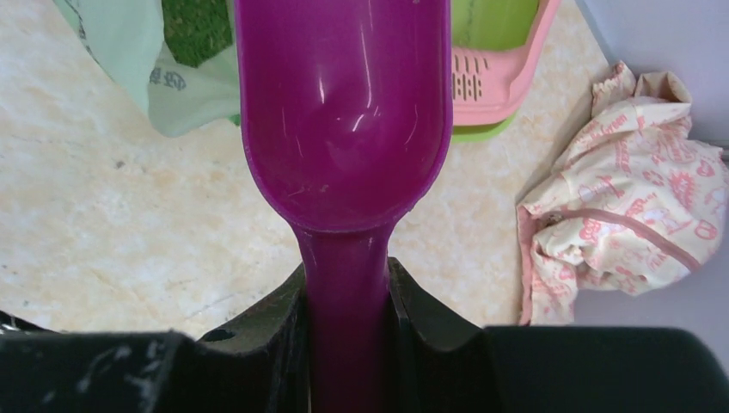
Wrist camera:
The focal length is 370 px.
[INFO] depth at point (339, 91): 9.5 cm.
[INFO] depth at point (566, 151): 54.6 cm.
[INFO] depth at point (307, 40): 9.3 cm.
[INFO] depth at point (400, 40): 9.6 cm.
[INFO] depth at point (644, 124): 52.1 cm.
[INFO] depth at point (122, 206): 35.2 cm.
